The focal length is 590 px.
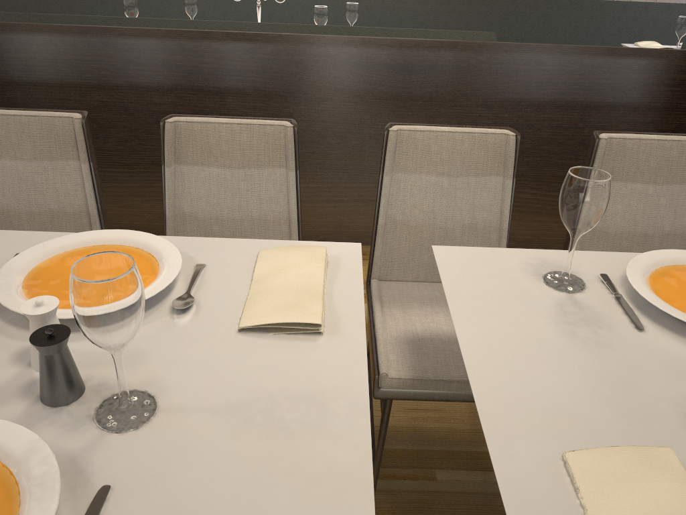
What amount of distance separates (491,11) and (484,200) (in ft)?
10.9

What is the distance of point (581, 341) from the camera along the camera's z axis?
100 centimetres

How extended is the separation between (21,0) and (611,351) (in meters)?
4.91

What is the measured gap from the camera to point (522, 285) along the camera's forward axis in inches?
45.5

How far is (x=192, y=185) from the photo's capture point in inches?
64.4

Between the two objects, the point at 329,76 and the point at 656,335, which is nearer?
the point at 656,335

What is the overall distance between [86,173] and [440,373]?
107 centimetres

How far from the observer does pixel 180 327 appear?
3.26 feet

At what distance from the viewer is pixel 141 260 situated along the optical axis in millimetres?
1149

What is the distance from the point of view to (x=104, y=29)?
8.11ft

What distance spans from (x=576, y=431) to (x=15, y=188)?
4.98ft

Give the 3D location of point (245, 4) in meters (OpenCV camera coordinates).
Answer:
(-0.73, -1.72, 4.47)

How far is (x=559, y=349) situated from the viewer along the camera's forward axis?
0.98m

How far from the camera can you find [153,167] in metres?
2.74

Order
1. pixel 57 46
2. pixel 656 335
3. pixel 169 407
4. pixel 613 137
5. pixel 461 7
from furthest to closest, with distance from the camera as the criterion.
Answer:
pixel 461 7
pixel 57 46
pixel 613 137
pixel 656 335
pixel 169 407

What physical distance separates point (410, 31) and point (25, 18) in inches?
66.3

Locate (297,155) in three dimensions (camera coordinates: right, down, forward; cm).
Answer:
(-12, -21, 160)

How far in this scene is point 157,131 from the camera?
8.75 feet

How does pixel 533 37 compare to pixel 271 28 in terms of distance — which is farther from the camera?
pixel 533 37

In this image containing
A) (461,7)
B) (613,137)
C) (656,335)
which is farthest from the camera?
(461,7)

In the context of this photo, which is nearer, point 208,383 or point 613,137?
point 208,383

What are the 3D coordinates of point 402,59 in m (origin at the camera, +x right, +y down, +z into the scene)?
(0.25, -0.74, 2.52)

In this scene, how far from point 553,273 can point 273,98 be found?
1.72 meters
